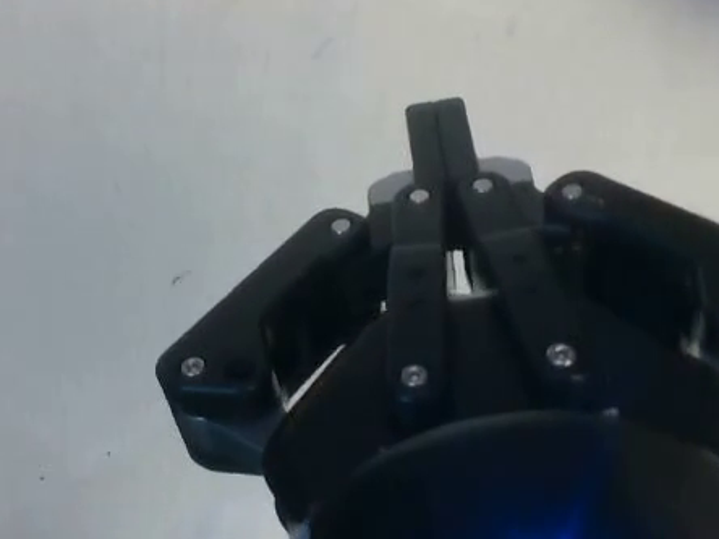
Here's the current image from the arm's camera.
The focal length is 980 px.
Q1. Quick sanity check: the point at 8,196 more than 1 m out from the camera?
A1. No.

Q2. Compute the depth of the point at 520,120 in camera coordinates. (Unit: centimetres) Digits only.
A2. 56.7

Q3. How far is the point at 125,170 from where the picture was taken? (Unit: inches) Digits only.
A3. 22.9

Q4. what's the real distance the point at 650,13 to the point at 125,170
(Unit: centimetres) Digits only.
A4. 30.5

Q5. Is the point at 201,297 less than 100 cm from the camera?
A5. Yes.

